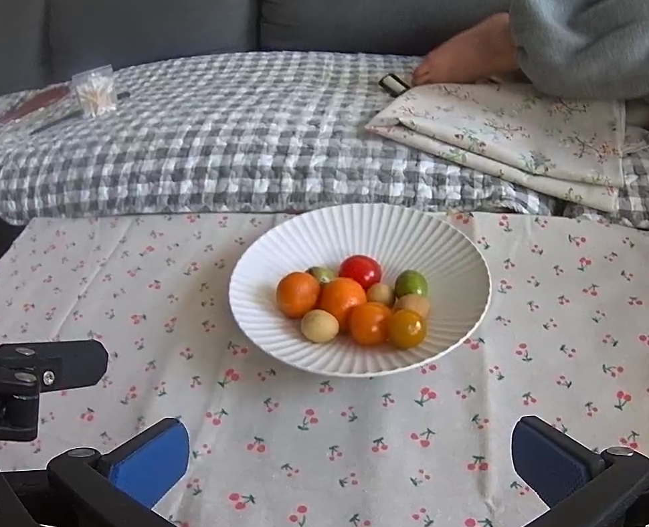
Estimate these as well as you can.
The camera sees the spot at (408, 512) at a depth of 11.2 inches.
From the camera's viewpoint, the farther of the spot at (225, 40) and the spot at (82, 269) is the spot at (225, 40).
Relative to the camera, the spot at (156, 222) sits at a depth of 23.1 inches.
The spot at (553, 236) is at a depth of 18.5 inches.
The distance between the lens and the spot at (347, 484) is 12.1 inches.
